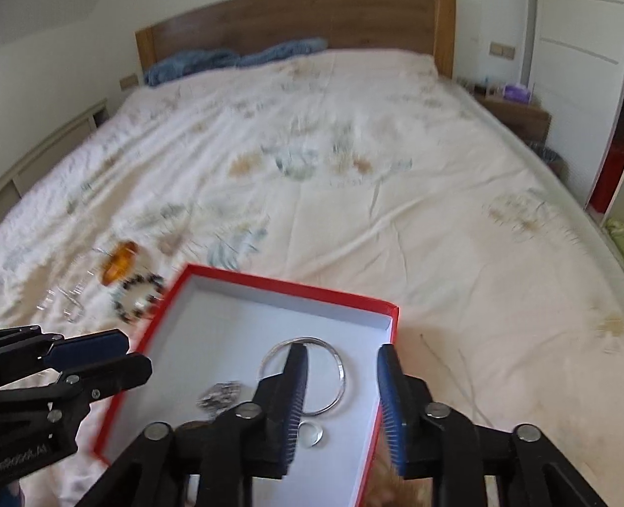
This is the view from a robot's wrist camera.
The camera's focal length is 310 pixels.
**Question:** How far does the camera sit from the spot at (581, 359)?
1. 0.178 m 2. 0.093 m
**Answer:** 1. 0.178 m

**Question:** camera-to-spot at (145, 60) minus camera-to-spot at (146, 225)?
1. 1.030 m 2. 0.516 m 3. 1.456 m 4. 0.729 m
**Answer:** 1. 1.030 m

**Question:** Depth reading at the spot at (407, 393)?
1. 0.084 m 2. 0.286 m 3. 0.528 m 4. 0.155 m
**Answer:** 1. 0.084 m

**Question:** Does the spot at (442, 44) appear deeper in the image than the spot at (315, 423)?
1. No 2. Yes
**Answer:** 2. Yes

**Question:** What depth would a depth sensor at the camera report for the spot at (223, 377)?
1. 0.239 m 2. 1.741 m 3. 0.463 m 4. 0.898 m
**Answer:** 1. 0.239 m

